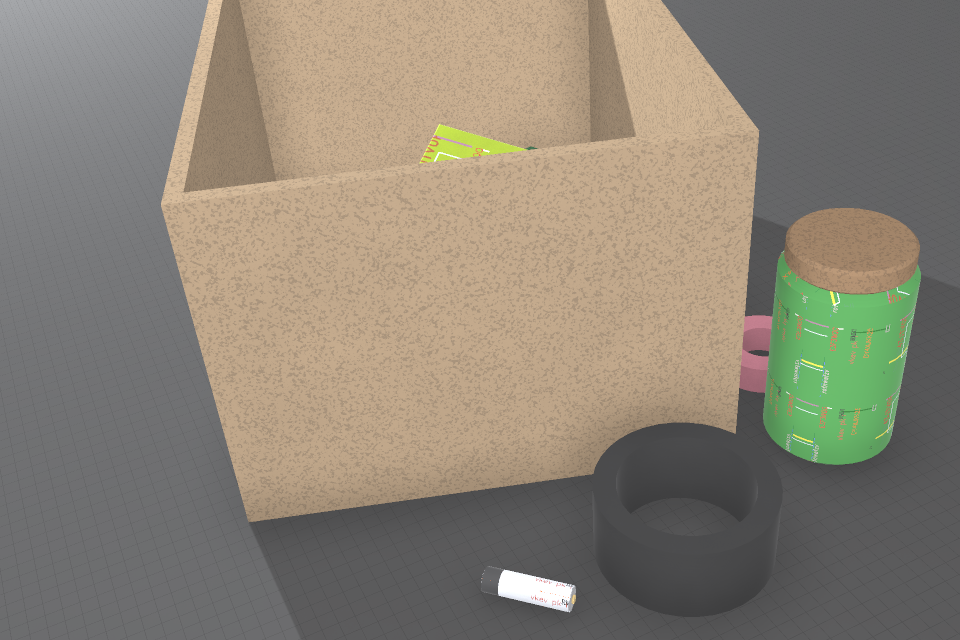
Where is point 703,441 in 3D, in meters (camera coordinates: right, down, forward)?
(0.127, 0.069, 0.631)

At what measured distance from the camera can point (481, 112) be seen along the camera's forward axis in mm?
960

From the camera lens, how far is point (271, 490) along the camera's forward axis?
65.9cm

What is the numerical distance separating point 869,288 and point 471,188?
0.22 meters

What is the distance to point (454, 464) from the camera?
0.67 meters

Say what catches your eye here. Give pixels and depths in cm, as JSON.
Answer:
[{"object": "jar", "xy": [840, 334], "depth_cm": 61.1}]

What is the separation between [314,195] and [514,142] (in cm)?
45.4

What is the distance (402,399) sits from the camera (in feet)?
2.07

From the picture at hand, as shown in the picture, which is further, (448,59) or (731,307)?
(448,59)

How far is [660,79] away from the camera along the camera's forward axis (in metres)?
0.71

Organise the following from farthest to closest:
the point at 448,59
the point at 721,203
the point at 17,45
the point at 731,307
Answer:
1. the point at 17,45
2. the point at 448,59
3. the point at 731,307
4. the point at 721,203

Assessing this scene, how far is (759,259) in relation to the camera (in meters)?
0.86

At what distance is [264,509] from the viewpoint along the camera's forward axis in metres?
0.67

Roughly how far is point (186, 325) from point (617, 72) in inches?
14.91

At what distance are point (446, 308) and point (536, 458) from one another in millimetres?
125

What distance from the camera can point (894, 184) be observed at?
94.0 centimetres

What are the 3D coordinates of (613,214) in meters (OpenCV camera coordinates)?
(0.069, -0.055, 0.578)

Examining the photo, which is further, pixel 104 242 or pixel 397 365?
pixel 104 242
